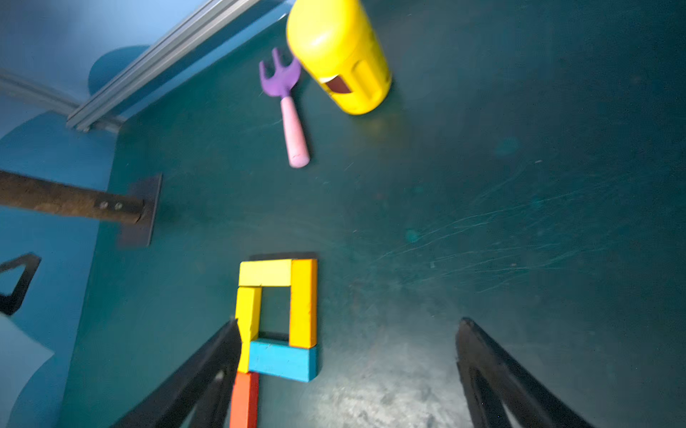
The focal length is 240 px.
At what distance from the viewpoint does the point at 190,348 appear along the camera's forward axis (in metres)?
0.377

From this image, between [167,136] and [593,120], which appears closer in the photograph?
[593,120]

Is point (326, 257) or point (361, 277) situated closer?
point (361, 277)

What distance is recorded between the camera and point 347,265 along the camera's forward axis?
0.279 m

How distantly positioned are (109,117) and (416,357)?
952mm

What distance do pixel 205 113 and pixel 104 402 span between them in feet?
1.800

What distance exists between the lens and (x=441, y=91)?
26.1 cm

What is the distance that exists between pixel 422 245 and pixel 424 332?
75mm

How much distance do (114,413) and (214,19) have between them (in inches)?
25.99

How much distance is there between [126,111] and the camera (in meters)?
0.672

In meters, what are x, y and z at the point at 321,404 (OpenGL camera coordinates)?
(-0.023, -0.189, -0.264)

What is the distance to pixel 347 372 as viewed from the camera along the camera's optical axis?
0.842ft

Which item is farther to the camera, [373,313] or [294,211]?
[294,211]

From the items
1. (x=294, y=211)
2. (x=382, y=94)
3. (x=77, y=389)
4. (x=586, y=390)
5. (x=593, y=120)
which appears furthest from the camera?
(x=77, y=389)

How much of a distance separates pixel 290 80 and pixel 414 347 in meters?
0.359

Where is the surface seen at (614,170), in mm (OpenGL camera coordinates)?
(212, 32, -187)

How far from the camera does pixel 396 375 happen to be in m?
0.235

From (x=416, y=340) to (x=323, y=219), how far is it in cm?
15.9

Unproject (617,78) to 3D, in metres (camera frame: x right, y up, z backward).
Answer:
(0.227, 0.105, -0.195)

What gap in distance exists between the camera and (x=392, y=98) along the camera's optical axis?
0.288 m

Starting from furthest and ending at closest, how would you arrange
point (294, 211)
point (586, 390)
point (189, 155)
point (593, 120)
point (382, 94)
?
point (189, 155), point (294, 211), point (382, 94), point (593, 120), point (586, 390)

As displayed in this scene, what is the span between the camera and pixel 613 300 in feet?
0.579

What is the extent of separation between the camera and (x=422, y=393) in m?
0.222
